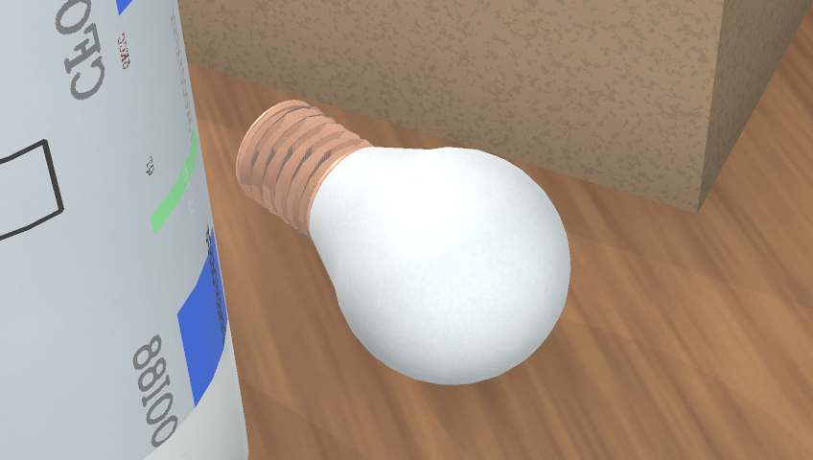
The bulb at (416, 242) has a depth from the camera of 30.7 cm.
Comparing the spot at pixel (342, 65) with the spot at pixel (92, 419), the nearer to the camera is the spot at pixel (92, 419).
From the lens, the spot at pixel (41, 316) is about 24.1 cm away.
Straight-line distance, the bulb at (416, 242) to the spot at pixel (547, 241): 2.8 cm.
